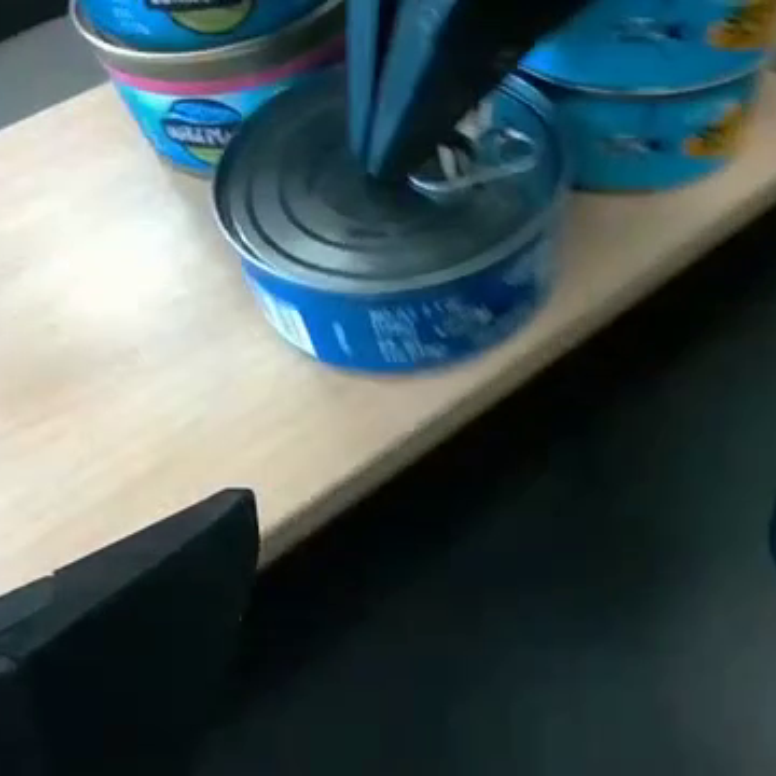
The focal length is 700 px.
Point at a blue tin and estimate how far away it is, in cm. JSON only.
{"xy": [389, 257], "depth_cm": 15.7}
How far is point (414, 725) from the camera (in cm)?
16.8
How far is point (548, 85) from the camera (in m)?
0.185
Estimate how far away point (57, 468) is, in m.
0.167
